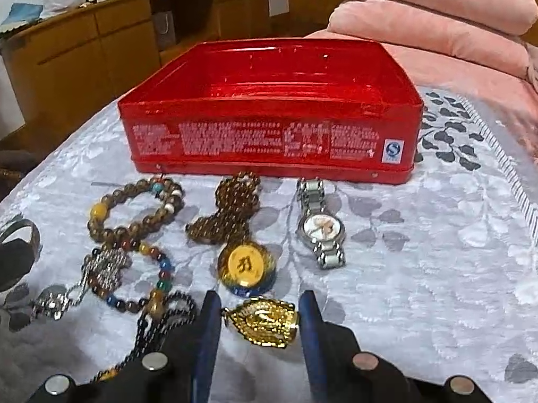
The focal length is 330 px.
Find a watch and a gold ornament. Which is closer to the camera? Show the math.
Watch: pixel (322, 229), depth ≈ 20.6 cm
Gold ornament: pixel (263, 320), depth ≈ 11.4 cm
Compare the depths: 11.4 < 20.6
Closer to the camera: gold ornament
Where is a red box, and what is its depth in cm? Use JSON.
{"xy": [333, 110], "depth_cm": 21.4}
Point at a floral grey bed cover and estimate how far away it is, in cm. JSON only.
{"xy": [466, 255], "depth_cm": 18.6}
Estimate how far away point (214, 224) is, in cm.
21.3
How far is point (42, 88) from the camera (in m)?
1.185
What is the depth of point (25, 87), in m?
1.264
